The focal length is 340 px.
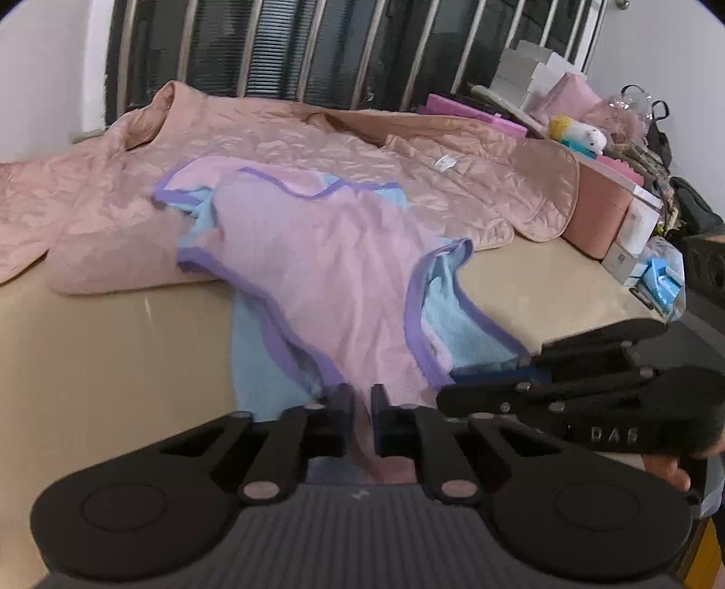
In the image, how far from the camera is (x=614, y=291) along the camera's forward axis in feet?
1.30

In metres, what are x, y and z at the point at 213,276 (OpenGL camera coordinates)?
(-0.103, 0.023, -0.221)

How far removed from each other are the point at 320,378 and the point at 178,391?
0.08m

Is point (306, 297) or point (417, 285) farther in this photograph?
point (417, 285)

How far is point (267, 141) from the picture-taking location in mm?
497

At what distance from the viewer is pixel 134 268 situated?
206mm

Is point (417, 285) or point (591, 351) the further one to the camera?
point (417, 285)

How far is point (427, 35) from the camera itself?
1.967 feet

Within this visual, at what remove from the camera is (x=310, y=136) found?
1.829ft

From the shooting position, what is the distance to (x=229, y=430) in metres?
0.08

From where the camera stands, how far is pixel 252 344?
0.627ft

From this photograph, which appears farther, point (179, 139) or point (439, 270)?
point (179, 139)

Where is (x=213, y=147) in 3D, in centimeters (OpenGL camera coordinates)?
(-22.1, 24.1, -43.2)

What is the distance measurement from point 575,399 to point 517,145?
1.950 ft

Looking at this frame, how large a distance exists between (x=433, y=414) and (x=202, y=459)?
0.217 feet

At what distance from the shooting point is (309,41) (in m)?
0.56

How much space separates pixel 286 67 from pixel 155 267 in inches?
27.07

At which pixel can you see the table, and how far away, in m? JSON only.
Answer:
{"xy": [104, 345], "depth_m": 0.163}
